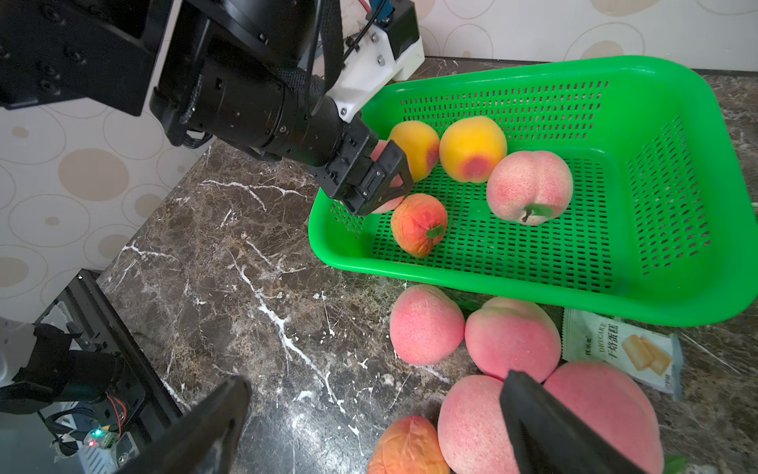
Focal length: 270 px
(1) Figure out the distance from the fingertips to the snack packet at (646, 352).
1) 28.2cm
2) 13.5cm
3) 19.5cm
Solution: 1) 28.2cm
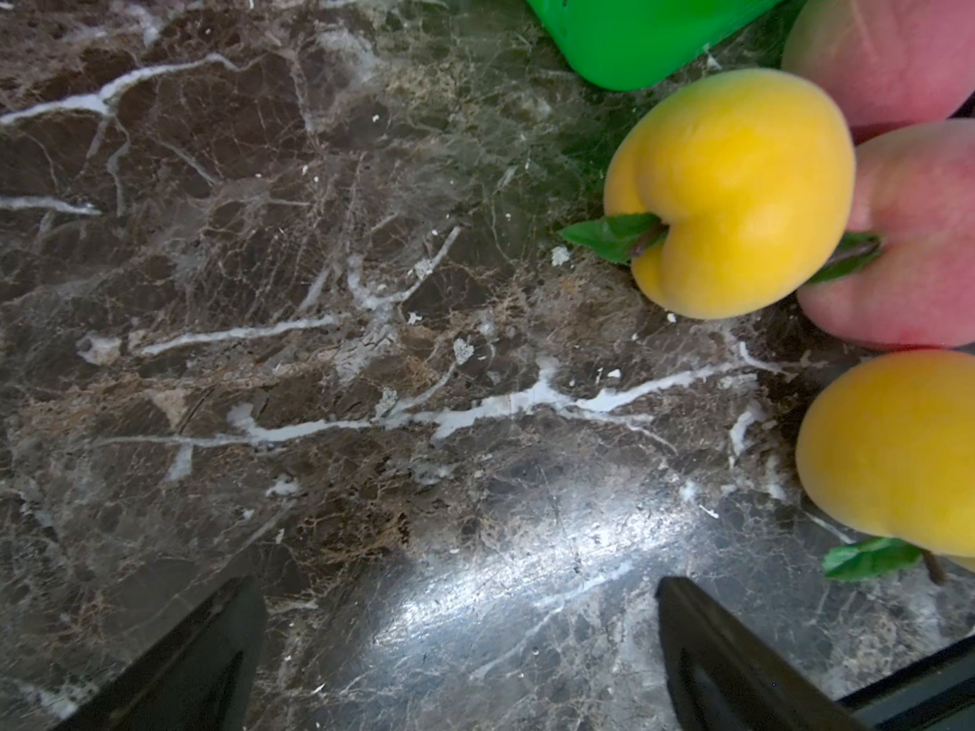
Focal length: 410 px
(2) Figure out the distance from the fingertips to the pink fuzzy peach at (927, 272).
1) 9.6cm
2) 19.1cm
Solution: 2) 19.1cm
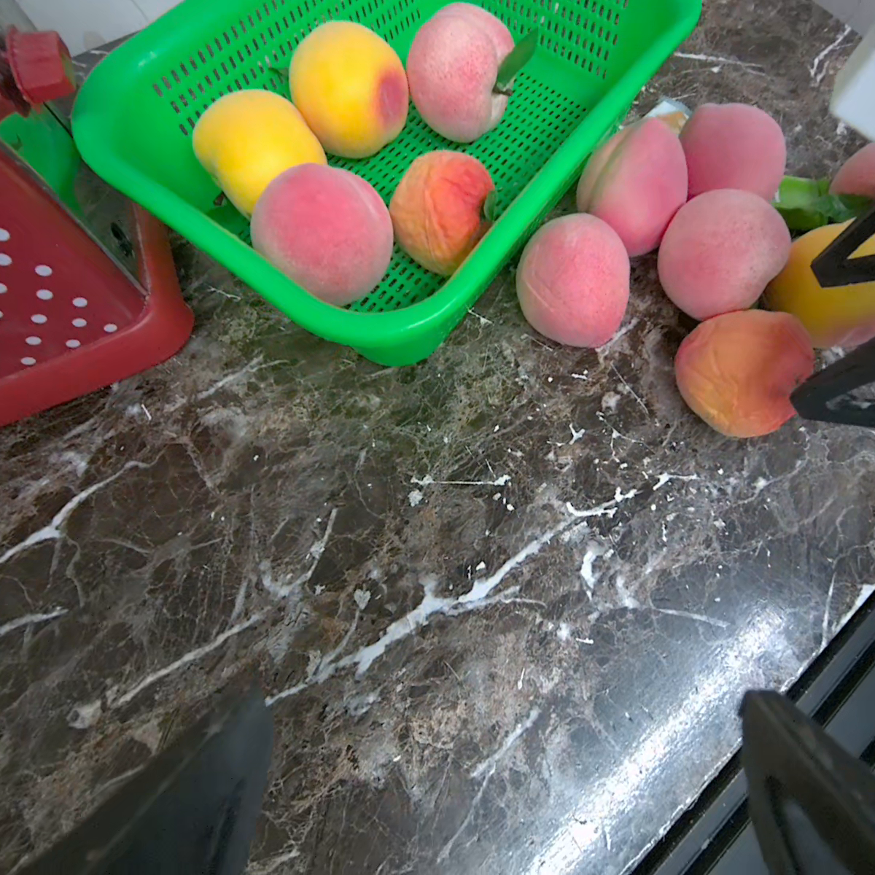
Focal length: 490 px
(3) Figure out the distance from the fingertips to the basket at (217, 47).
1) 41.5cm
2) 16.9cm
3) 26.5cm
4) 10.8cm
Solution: 1) 41.5cm
